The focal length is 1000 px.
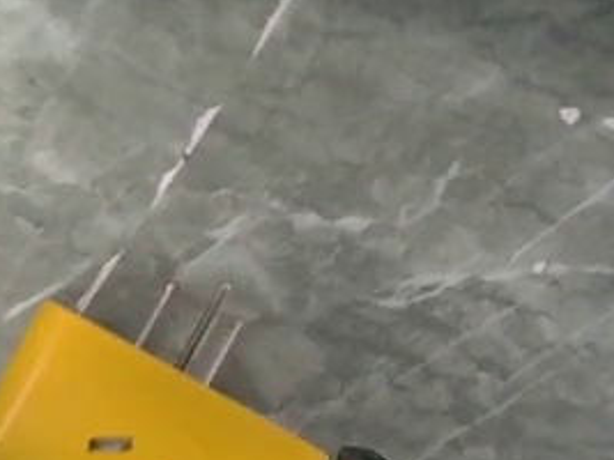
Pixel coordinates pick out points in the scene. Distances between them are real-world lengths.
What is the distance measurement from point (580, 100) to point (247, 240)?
0.084 m

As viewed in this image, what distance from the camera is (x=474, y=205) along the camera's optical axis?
24.5 cm

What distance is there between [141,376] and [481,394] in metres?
0.102

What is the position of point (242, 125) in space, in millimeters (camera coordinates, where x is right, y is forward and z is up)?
(-16, 232, 23)

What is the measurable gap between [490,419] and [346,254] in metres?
0.054

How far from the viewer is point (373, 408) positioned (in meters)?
0.241

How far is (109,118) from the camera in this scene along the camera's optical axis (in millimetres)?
226

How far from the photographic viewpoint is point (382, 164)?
0.240 metres

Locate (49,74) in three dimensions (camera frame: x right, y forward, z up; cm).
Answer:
(-5.8, 22.3, 3.5)

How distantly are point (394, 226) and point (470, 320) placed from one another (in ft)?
0.096

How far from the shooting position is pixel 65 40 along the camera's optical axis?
22.4 cm

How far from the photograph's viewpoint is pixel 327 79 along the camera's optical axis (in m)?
0.236

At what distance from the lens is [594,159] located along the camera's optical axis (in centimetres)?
25.0

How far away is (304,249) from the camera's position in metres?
0.236

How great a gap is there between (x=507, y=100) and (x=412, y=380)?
0.224 feet

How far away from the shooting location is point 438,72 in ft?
0.793

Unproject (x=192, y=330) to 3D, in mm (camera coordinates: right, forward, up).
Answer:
(-27, 231, -23)
